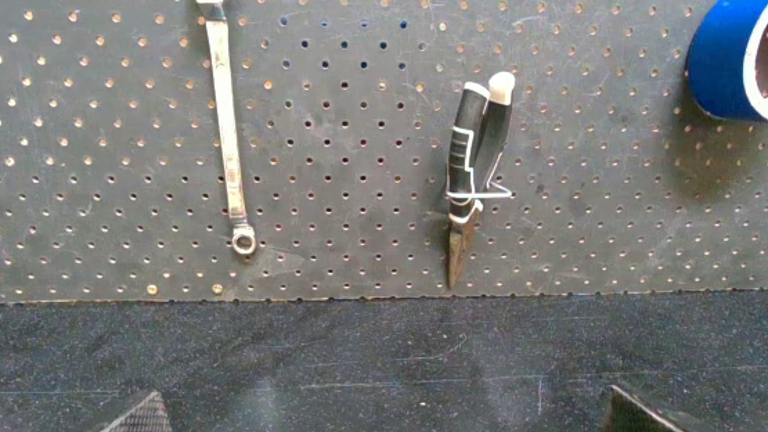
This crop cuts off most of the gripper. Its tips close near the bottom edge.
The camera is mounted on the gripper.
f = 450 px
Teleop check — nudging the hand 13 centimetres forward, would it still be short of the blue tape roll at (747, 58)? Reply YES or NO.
YES
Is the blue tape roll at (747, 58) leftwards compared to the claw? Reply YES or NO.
NO
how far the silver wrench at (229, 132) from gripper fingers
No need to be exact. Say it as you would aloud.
twenty-seven centimetres
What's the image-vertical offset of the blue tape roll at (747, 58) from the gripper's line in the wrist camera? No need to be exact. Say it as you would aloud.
six centimetres up
